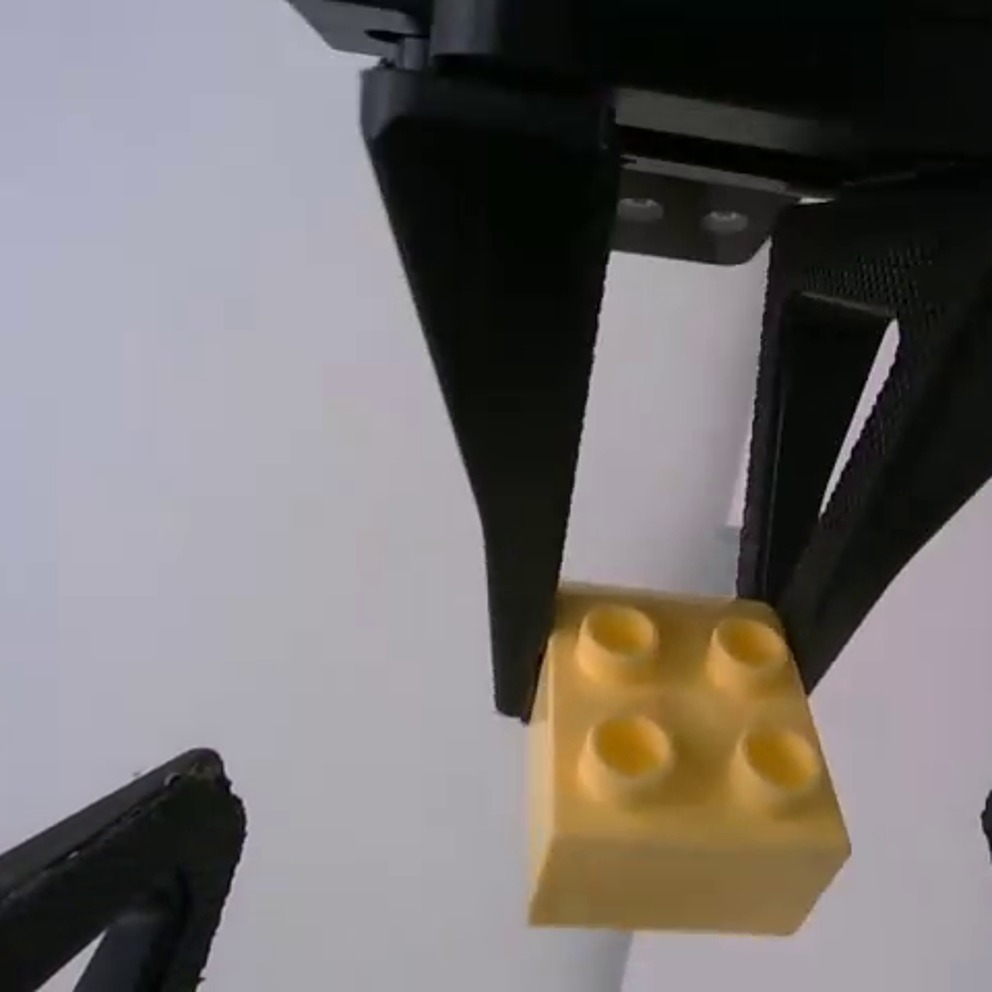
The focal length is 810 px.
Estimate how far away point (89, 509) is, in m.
0.419
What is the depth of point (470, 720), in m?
0.439
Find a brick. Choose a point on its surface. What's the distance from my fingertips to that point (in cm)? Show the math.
Where the fingertips would meet: pixel (608, 796), depth ≈ 9.5 cm
Brick: pixel (685, 763), depth ≈ 8.3 cm
Ahead = object depth − fingertip depth = 8.3 − 9.5 = -1.2 cm
Right of the fingertips ≈ 0.8 cm
Down from the fingertips ≈ -0.8 cm
Distance = √(ahead² + right² + down²) = √((-1.2)² + 0.8² + (-0.8)²) = 1.6 cm
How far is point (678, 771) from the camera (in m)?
0.082
